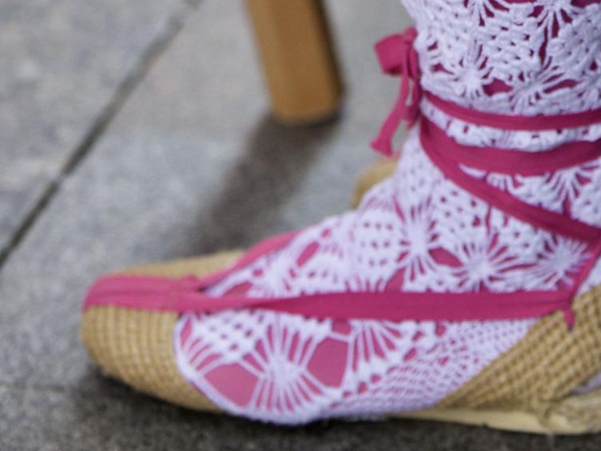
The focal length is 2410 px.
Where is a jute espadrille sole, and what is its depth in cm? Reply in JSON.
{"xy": [480, 401], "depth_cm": 107.5}
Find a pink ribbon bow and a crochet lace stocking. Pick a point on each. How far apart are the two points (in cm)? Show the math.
Pink ribbon bow: pixel (408, 79), depth: about 104.7 cm
Crochet lace stocking: pixel (483, 33), depth: about 99.0 cm
Offset in the image plane: about 4.1 cm
Depth offset = 104.7 - 99.0 = 5.7 cm
Distance = sqrt(offset in the image plane^2 + depth offset^2) = sqrt(4.1^2 + 5.7^2) = 7.0 cm
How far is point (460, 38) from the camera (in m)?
0.997
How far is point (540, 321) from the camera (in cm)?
106.2
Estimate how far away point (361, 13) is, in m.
1.424
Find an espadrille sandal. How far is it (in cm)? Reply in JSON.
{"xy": [403, 305], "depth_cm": 106.4}
